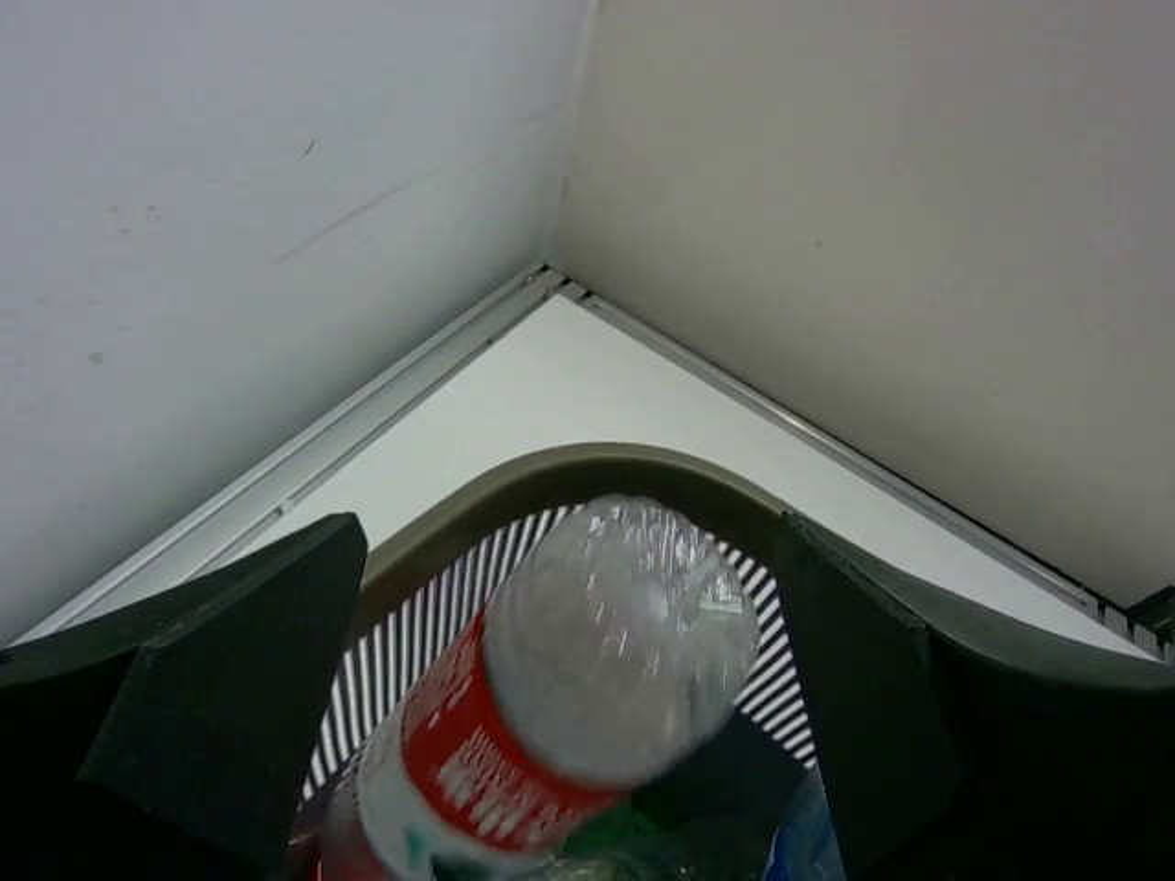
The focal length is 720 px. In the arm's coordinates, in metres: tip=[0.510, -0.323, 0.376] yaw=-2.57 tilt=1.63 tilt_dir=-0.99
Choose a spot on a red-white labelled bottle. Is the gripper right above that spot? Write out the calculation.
Red-white labelled bottle: at (610, 656)
Going straight down, the gripper lands at: (545, 588)
Offset right in the image ≈ 0.015 m
Offset up in the image ≈ -0.014 m
Image right, in the arm's axes = (cos(yaw), sin(yaw)) = (cos(-2.57), sin(-2.57)) = (-0.841, -0.541)
Image up, in the arm's axes = (-sin(yaw), cos(yaw)) = (0.541, -0.841)
Move = offset right · image right + offset up · image up = 0.015 · (-0.841, -0.541) + (-0.014) · (0.541, -0.841) = (-0.020, 0.004) m
New position = tip + move = (0.510, -0.323) + (-0.020, 0.004) = (0.490, -0.319) m
Distance to move = √((-0.020)² + 0.004²) = 0.02040 m
Lined up (within 0.02 m)? 0.02040 ≥ 0.02, so no
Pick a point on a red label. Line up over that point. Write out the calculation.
Red label: at (474, 775)
Going straight down, the gripper lands at: (545, 588)
Offset right in the image ≈ -0.010 m
Offset up in the image ≈ -0.025 m
Image right, in the arm's axes = (cos(yaw), sin(yaw)) = (cos(-2.57), sin(-2.57)) = (-0.841, -0.541)
Image up, in the arm's axes = (-sin(yaw), cos(yaw)) = (0.541, -0.841)
Move = offset right · image right + offset up · image up = -0.010 · (-0.841, -0.541) + (-0.025) · (0.541, -0.841) = (-0.005, 0.026) m
New position = tip + move = (0.510, -0.323) + (-0.005, 0.026) = (0.505, -0.297) m
Distance to move = √((-0.005)² + 0.026²) = 0.026 m
Already lined up (within 0.02 m)? 0.026 ≥ 0.02, so no
